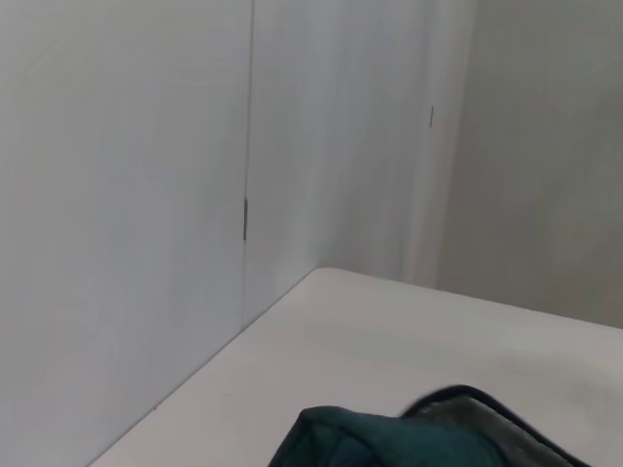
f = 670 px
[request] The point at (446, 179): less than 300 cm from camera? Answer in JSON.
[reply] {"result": true}
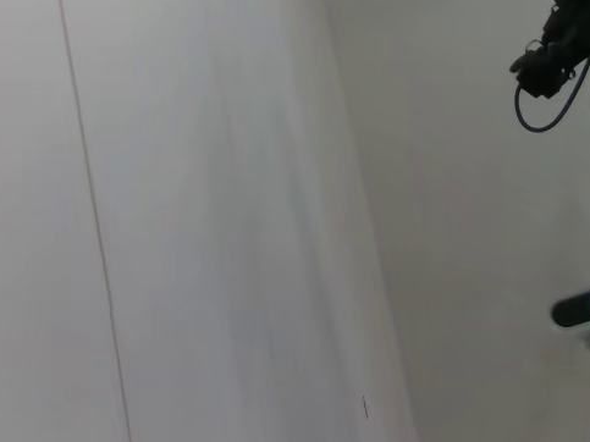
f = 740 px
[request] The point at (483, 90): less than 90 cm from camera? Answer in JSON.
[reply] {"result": false}
